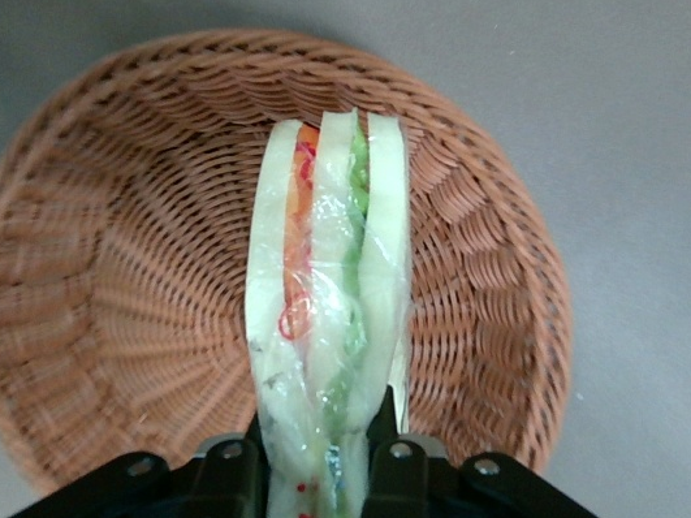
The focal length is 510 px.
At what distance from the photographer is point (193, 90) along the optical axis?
232mm

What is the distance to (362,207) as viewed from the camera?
13.4cm

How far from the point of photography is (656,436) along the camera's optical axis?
0.28 m

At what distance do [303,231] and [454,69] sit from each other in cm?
16.2

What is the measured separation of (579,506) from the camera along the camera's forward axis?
96mm

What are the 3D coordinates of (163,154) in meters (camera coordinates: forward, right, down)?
(0.269, -0.096, -0.055)

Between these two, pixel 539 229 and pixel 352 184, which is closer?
pixel 352 184

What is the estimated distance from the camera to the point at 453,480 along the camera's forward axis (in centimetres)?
11.2

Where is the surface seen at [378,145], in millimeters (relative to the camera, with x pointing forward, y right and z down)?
(142, 9, -32)

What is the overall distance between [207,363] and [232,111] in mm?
141

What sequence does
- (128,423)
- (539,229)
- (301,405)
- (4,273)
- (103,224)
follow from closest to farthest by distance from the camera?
1. (301,405)
2. (539,229)
3. (4,273)
4. (103,224)
5. (128,423)

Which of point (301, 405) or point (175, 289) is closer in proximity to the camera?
point (301, 405)

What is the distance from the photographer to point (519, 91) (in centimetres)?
24.8

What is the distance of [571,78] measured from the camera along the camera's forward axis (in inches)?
9.57

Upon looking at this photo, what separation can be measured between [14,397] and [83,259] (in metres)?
0.08

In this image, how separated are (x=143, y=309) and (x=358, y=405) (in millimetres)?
201

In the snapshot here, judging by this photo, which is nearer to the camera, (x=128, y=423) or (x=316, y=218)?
(x=316, y=218)

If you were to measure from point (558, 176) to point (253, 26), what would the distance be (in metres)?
0.17

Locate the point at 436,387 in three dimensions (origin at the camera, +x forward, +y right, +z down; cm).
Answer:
(27.4, 5.0, 7.0)

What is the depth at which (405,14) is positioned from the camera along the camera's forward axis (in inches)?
9.69

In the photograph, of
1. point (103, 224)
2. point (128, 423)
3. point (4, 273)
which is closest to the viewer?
point (4, 273)

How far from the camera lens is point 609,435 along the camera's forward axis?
0.28 meters

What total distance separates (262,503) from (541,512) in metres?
0.07
